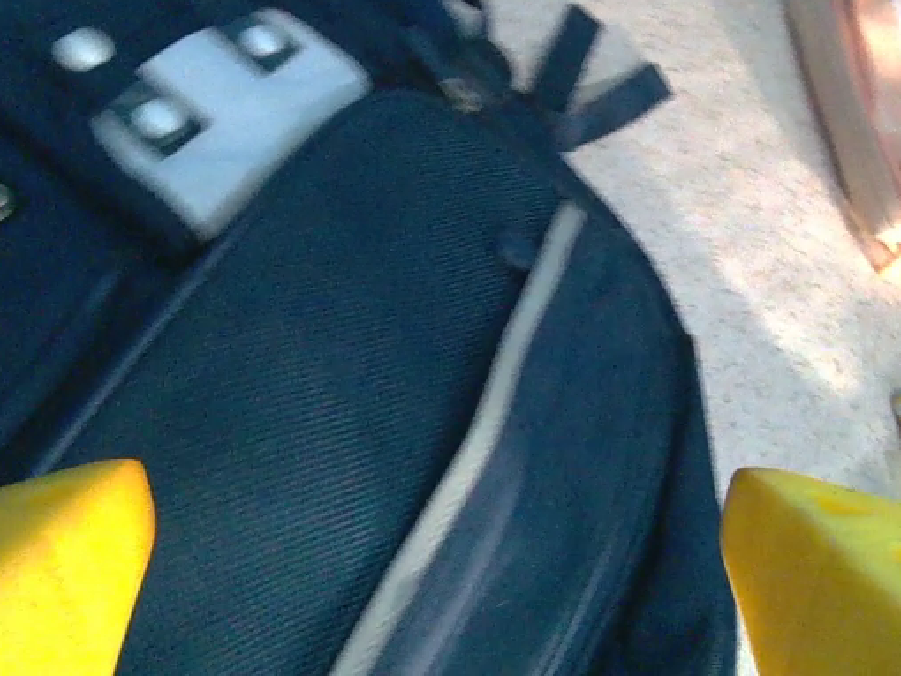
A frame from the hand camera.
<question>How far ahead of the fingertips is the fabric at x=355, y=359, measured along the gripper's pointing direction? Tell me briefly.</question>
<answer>About 10.8 centimetres.</answer>
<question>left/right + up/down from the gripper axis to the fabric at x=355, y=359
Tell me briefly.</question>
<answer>You'd move 2.5 centimetres left and 5.4 centimetres down.</answer>
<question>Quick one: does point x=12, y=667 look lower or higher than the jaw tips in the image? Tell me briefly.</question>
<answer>Point x=12, y=667 is lower in the image.</answer>
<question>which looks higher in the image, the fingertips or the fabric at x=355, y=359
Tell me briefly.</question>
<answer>In the image, the fabric at x=355, y=359 appears higher than the fingertips.</answer>
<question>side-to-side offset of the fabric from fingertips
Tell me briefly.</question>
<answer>Just about 2.5 centimetres left.</answer>
